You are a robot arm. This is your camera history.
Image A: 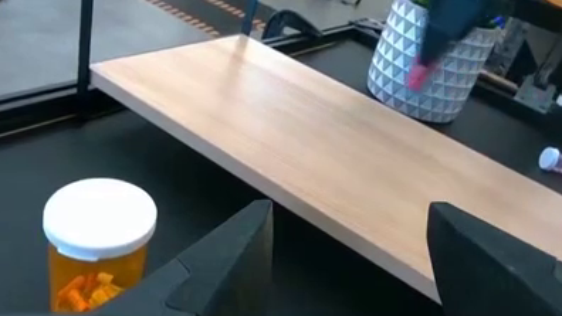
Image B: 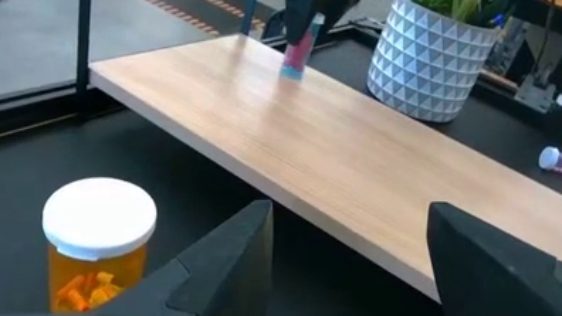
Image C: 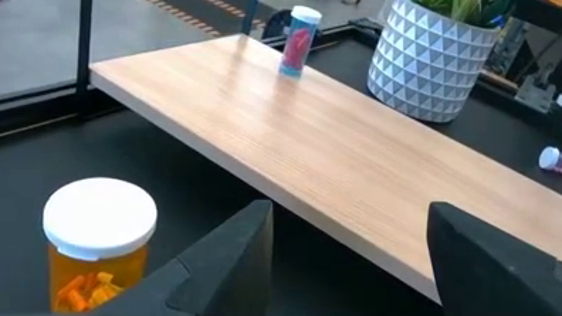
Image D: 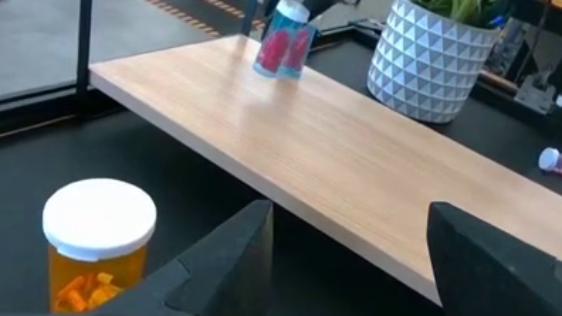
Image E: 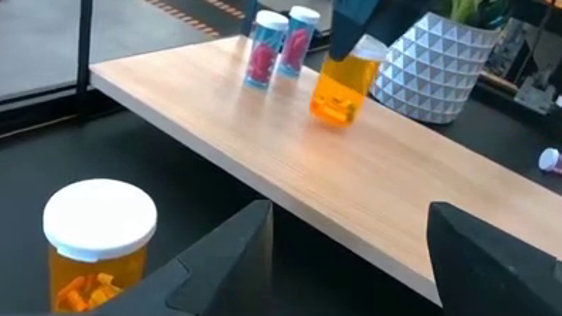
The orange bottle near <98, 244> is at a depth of 186 mm.
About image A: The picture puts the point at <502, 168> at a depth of 392 mm.
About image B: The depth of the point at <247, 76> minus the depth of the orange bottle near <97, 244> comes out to 228 mm.
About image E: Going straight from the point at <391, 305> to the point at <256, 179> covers 127 mm.
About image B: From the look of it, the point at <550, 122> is 670 mm from the camera.
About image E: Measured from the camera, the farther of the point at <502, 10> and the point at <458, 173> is the point at <502, 10>.
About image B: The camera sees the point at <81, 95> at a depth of 405 mm.
